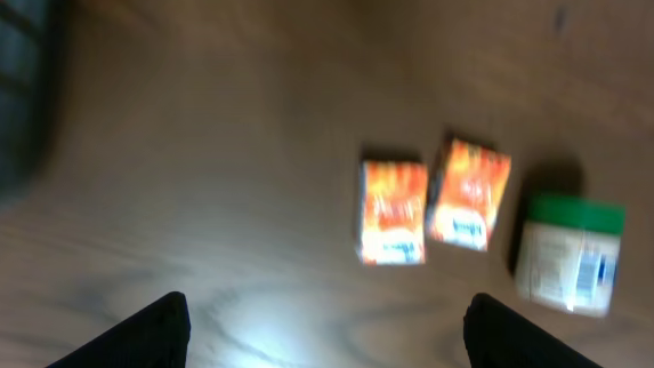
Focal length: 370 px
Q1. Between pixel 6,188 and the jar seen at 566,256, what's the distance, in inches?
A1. Between pixel 6,188 and the jar seen at 566,256, the distance is 16.7 inches.

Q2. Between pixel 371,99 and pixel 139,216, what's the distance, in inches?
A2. Between pixel 371,99 and pixel 139,216, the distance is 8.2 inches.

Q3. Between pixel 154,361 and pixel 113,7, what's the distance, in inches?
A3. Between pixel 154,361 and pixel 113,7, the distance is 11.5 inches.

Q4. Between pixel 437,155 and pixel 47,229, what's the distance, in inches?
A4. Between pixel 437,155 and pixel 47,229, the distance is 12.5 inches.

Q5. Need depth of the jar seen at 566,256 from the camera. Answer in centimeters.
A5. The depth of the jar seen at 566,256 is 27.7 centimeters.

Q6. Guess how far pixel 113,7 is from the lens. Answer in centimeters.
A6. Relative to the camera, pixel 113,7 sits at a depth of 27.9 centimeters.

